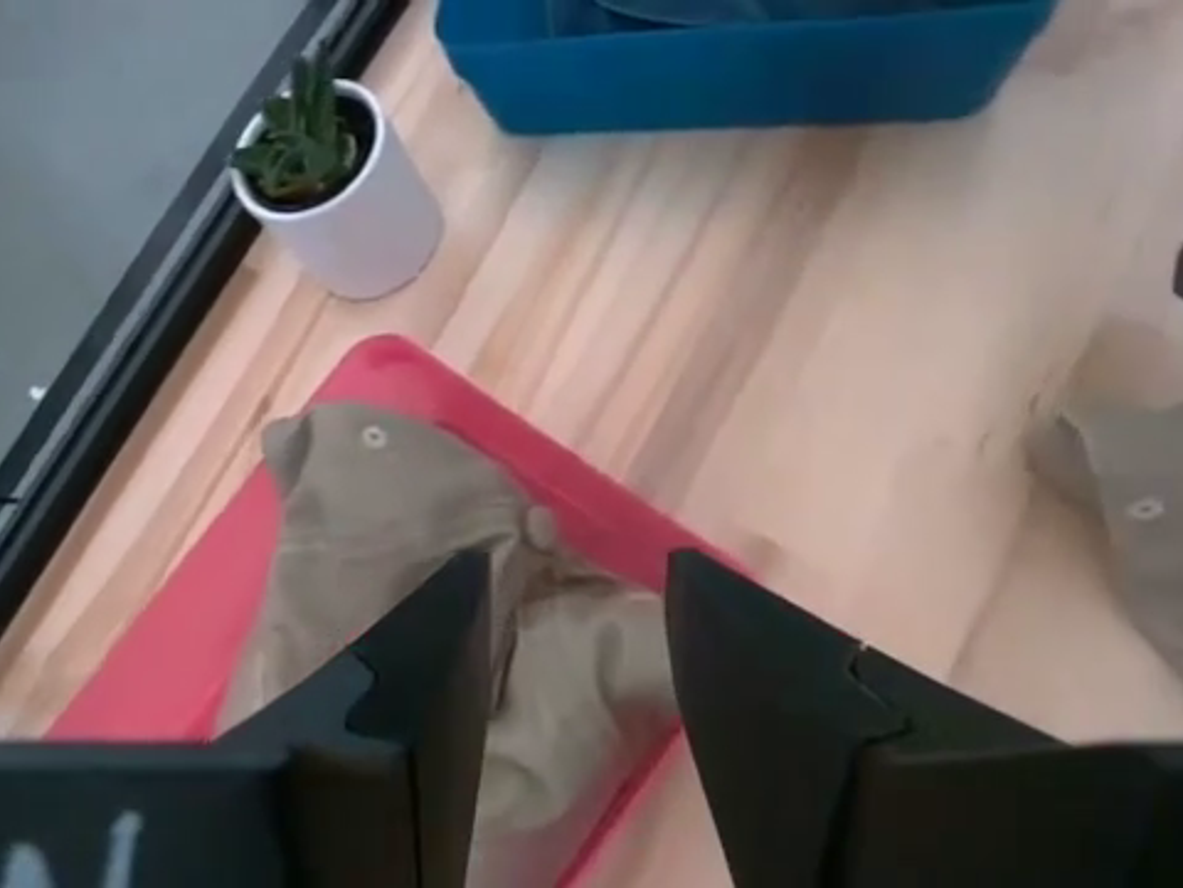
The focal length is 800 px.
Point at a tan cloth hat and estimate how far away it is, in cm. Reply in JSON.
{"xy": [1179, 469], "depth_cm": 25.0}
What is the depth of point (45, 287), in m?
1.65
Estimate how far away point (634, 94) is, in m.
0.37
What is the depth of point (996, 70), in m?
0.32
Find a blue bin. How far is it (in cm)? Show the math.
Position in the image: (570, 72)
Edges: (454, 67), (1011, 67)
Size in the image = 1011 − 454 = 557 px
True size ≈ 23.4 cm
Distance from the camera = focal length × true size / size in the image = 800 × 23.4 / 557 = 33.6 cm
